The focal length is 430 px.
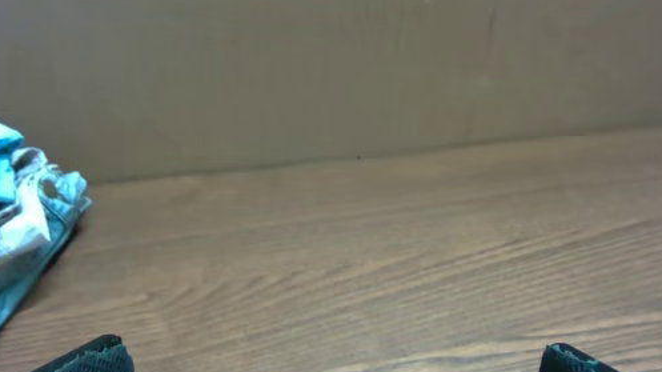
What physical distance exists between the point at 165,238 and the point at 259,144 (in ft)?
0.644

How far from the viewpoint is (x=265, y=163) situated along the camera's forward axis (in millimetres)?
624

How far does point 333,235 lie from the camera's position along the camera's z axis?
1.510 ft

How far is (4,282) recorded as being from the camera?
0.358 meters

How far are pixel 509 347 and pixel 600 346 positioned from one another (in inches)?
2.64

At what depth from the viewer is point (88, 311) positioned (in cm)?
36.4

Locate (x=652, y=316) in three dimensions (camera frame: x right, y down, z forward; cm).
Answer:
(25.9, 10.5, 33.7)

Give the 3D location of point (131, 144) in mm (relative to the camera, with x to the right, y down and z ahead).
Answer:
(-261, -53, 569)

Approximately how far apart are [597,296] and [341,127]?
1.238 ft

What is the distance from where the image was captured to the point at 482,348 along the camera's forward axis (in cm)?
31.3

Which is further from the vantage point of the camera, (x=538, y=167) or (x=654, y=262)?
(x=538, y=167)

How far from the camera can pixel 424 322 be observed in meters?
0.341

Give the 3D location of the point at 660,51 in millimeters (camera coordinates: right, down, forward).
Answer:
(513, -210, 672)

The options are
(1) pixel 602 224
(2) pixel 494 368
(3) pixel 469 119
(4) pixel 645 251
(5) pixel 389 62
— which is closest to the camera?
(2) pixel 494 368

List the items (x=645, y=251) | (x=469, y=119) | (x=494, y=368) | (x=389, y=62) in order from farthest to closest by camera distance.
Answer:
(x=469, y=119)
(x=389, y=62)
(x=645, y=251)
(x=494, y=368)

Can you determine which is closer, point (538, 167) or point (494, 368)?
point (494, 368)

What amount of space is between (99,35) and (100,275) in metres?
0.272

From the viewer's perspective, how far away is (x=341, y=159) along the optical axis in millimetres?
644

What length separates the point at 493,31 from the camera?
0.593 m

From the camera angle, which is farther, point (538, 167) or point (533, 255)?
point (538, 167)

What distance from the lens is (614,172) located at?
578 millimetres

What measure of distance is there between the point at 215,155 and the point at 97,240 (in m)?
0.193

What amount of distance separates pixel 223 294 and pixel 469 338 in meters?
0.210
